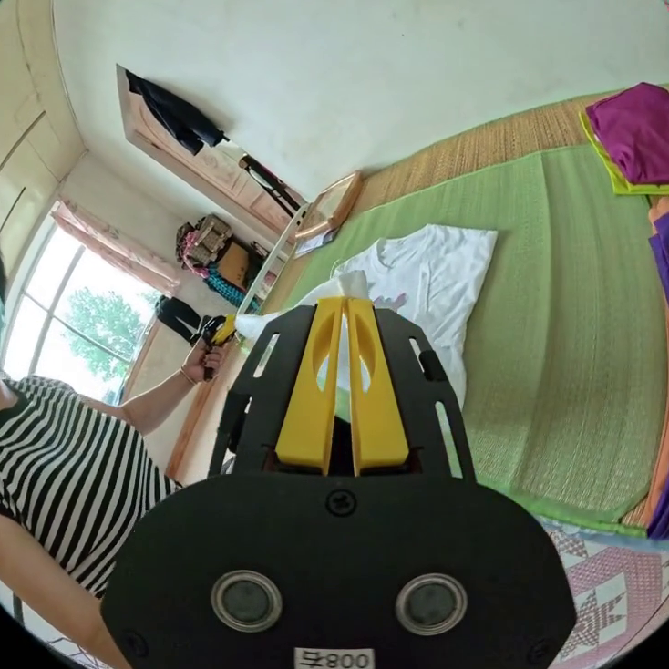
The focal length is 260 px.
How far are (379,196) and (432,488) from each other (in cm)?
110.3

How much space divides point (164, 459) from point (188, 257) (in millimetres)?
2781

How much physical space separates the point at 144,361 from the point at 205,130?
2825 millimetres

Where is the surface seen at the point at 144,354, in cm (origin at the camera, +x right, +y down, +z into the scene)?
(-241.0, 30.8, 274.9)

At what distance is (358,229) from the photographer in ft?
3.157

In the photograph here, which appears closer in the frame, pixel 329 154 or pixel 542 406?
pixel 542 406

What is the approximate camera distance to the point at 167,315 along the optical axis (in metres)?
2.765

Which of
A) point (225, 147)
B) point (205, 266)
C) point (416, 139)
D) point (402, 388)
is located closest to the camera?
point (402, 388)

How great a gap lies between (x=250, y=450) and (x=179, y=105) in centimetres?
182.5

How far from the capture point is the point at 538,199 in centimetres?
40.5

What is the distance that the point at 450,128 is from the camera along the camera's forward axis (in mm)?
706

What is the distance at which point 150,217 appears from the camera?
2477 mm

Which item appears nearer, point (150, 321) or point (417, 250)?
point (417, 250)

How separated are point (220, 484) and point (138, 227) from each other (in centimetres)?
361.3

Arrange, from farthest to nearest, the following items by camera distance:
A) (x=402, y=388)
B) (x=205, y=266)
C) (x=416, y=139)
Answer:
1. (x=205, y=266)
2. (x=416, y=139)
3. (x=402, y=388)

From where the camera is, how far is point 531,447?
27.9 cm

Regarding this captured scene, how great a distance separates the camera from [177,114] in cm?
96.0

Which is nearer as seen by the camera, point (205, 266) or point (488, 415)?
point (488, 415)

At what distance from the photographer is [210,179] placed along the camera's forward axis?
6.125 ft

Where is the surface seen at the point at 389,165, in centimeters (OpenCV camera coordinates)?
(25.7, -78.5, 101.1)

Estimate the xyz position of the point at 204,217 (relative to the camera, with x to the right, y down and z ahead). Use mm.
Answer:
(-1415, -1219, 2358)

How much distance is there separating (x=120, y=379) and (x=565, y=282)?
13.450ft

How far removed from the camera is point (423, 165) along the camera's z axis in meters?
0.803
